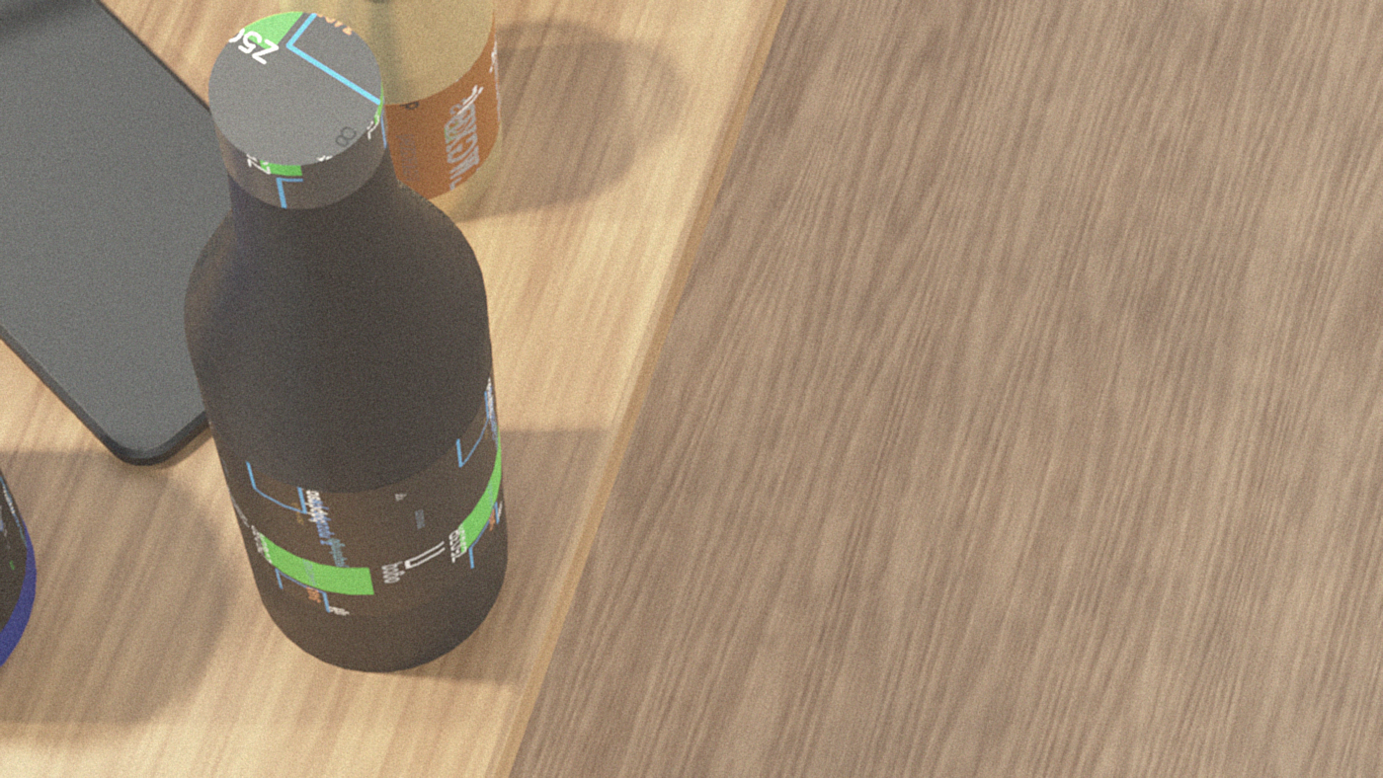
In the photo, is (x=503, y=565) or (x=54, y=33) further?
(x=54, y=33)

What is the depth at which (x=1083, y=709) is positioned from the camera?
5.257 feet

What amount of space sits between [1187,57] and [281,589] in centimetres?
104.9

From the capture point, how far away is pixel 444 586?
76.3cm

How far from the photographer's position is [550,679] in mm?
1603

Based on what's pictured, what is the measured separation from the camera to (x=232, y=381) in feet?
2.195

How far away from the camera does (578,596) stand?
1.619 metres

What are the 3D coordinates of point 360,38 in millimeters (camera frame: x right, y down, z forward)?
(-58, -61, 603)

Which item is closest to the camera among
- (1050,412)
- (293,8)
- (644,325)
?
(293,8)

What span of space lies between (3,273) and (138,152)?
45mm

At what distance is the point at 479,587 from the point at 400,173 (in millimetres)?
103

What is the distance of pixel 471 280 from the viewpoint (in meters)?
0.680

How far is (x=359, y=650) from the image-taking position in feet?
2.577

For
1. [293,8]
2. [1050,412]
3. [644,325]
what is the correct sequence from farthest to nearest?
[1050,412] → [644,325] → [293,8]

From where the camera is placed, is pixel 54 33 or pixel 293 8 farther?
pixel 54 33

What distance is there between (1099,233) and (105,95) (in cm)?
91.7

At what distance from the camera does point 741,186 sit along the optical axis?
1.705m

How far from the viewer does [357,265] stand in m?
0.635

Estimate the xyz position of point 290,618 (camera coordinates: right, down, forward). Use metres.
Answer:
(-0.091, 0.052, 0.784)

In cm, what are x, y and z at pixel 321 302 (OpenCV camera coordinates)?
(-6.9, -1.6, 64.3)

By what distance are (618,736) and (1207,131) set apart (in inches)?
16.85

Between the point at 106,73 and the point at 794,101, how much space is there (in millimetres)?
897
